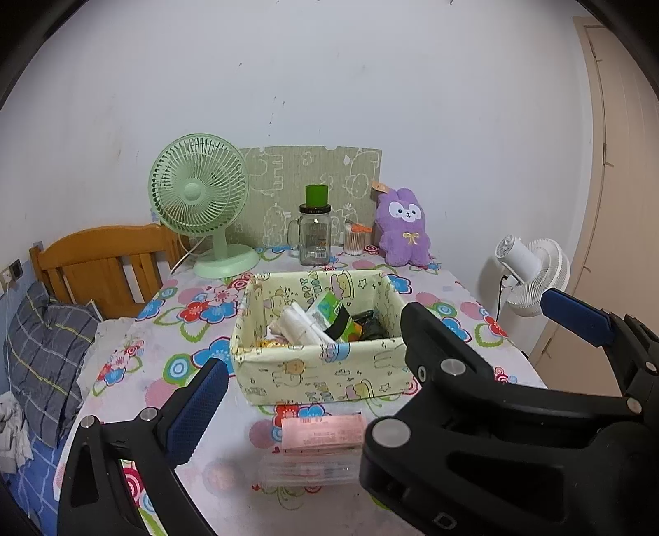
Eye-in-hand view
<question>I need to know if the spot at (280, 200) is closer than 130 centimetres to the camera.</question>
<answer>Yes.</answer>
<question>Taking depth into account, what's the distance between the spot at (456, 286) and the spot at (425, 111)? A rough figure will do. Write numbers in words.</question>
<answer>Fifty centimetres.</answer>
<question>Do you think the spot at (425, 111) or the spot at (248, 420) is closer to the camera?</question>
<answer>The spot at (248, 420).</answer>
<question>Work out whether the spot at (195, 256) or the spot at (334, 393) is the more distant one.</question>
<answer>The spot at (195, 256).</answer>
<question>Which has more distance from the camera: the spot at (456, 286) or the spot at (425, 193)?</question>
<answer>The spot at (425, 193).</answer>
